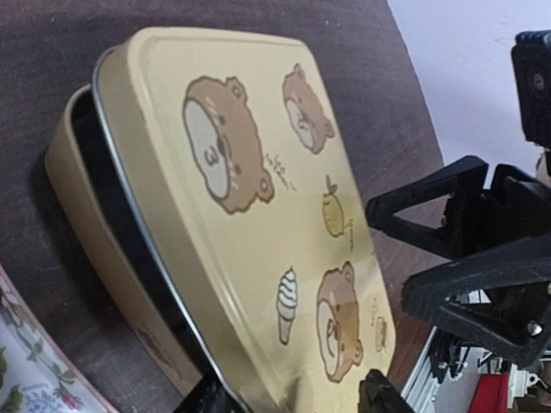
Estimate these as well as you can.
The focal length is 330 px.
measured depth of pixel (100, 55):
136 millimeters
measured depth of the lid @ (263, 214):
101 millimeters
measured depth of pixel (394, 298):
308 millimeters
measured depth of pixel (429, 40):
497 millimeters
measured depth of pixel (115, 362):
123 millimeters
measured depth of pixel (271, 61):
120 millimeters
